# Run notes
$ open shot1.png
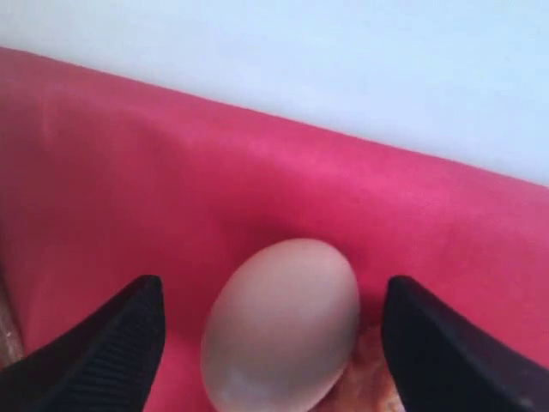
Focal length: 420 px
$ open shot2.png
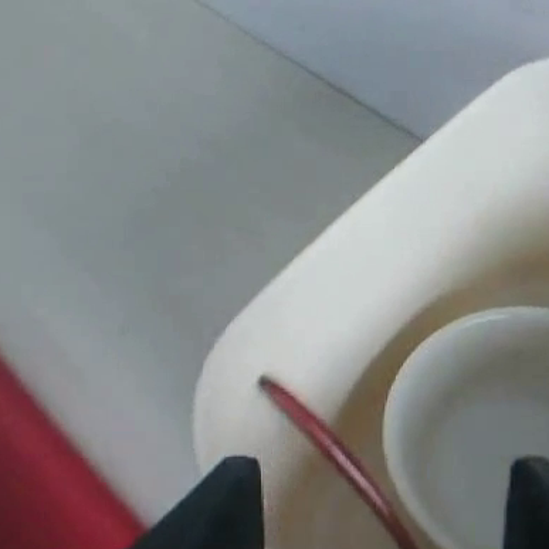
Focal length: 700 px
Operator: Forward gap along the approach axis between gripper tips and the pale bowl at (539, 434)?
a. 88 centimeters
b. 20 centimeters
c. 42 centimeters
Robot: b
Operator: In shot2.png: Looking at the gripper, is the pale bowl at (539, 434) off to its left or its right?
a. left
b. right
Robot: b
